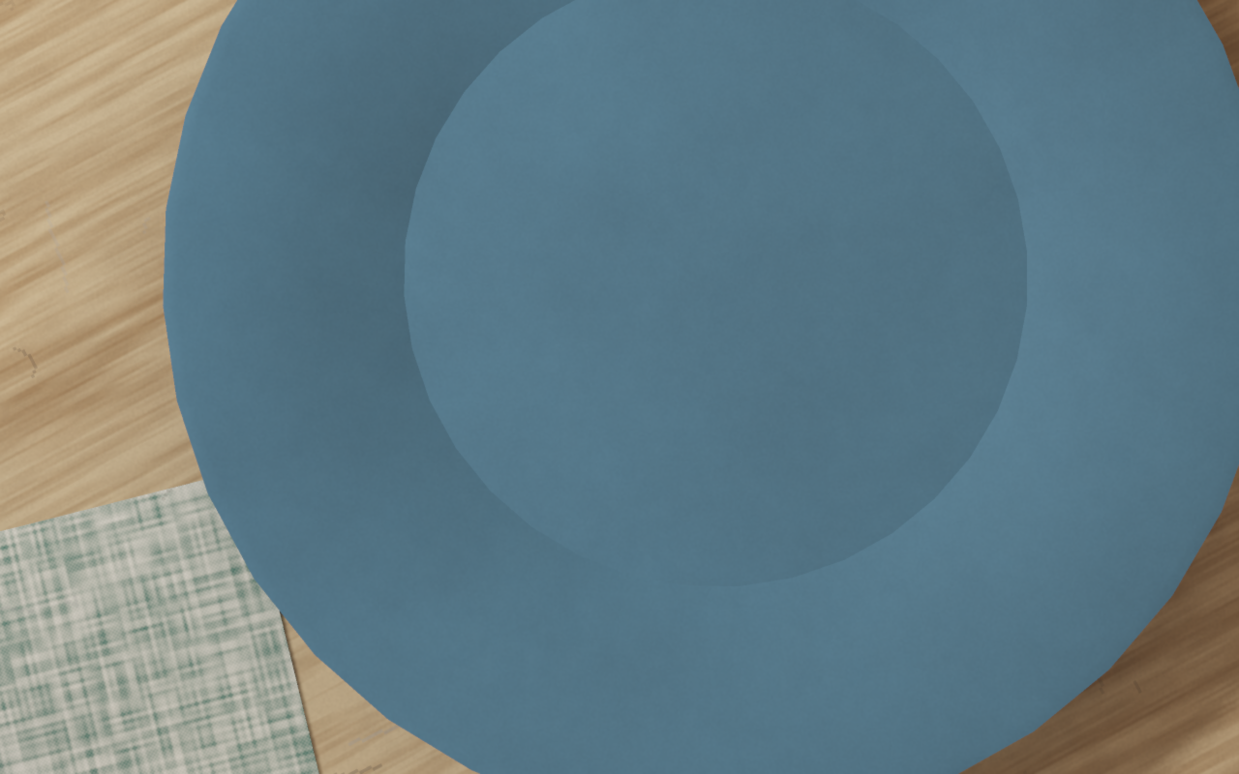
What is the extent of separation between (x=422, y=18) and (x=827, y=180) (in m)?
0.096

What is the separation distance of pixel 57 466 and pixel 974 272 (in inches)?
8.12

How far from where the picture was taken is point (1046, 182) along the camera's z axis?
560 millimetres

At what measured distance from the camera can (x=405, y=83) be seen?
0.560 m

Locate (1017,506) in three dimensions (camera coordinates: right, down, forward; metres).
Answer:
(0.086, 0.026, 0.552)

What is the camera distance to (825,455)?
55.8 centimetres

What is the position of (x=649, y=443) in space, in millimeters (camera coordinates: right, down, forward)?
(7, 12, 558)

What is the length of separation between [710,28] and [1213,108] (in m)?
0.111

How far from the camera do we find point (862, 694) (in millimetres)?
546

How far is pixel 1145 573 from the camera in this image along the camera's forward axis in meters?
0.544

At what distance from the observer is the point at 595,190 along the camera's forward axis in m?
0.562

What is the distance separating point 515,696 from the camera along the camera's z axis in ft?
1.788

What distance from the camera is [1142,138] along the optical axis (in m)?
0.554

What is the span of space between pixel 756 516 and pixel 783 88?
9.5 centimetres

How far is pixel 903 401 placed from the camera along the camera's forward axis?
0.559 m

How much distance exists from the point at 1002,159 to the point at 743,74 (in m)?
0.060

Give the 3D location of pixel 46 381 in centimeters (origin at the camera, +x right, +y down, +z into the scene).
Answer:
(-12.7, -0.1, 56.4)

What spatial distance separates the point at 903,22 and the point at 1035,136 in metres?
0.039
